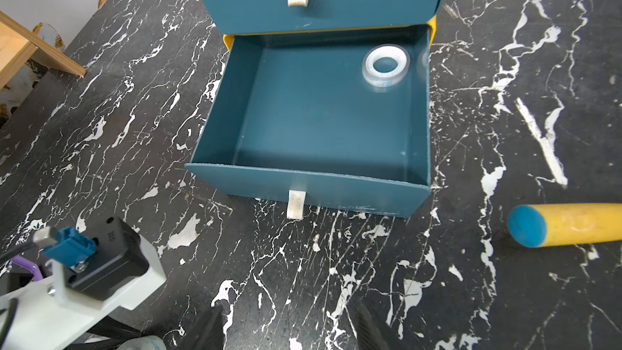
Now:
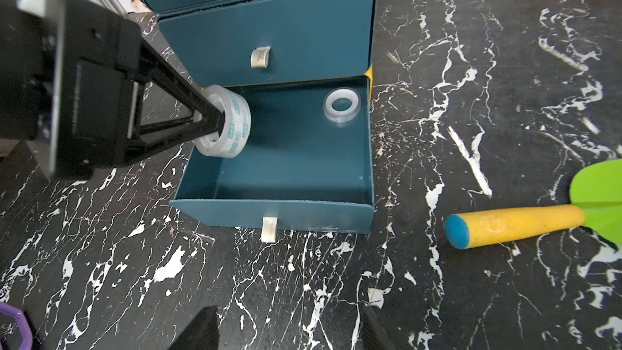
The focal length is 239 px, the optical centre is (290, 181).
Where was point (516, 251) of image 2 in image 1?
[593, 254]
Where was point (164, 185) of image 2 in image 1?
[179, 147]
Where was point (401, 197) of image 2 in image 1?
[451, 179]
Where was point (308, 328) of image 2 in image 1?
[333, 315]
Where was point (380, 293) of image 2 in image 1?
[419, 286]
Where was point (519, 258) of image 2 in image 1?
[596, 263]
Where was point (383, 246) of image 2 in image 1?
[425, 234]
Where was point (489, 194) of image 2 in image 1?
[563, 183]
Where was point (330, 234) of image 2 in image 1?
[362, 215]
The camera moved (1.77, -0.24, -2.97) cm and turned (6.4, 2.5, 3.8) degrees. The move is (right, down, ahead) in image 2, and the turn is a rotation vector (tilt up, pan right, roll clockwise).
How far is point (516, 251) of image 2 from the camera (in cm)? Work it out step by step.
In image 1: (593, 254)
Lens distortion: small
With the camera's turn undone = (593, 254) rotated by (-6.4, -2.5, -3.8) degrees = (582, 260)
Shift in x = 582 - 516 = 66 px
Pixels from centre = 582 - 290 = 292 px
Depth = (focal length × move right - pixels from centre × move ahead) / shift = (239 × 1.77 - 292 × (-2.97)) / 66 = (423.03 - (-867.24)) / 66 = 1290.27 / 66 = 19.5 cm
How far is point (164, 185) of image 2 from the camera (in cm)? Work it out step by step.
In image 1: (179, 147)
Lens distortion: small
With the camera's turn undone = (179, 147) rotated by (-6.4, -2.5, -3.8) degrees = (166, 181)
Shift in y = 181 - 185 = -4 px, too small to triangulate
Depth ≈ 32.7 cm
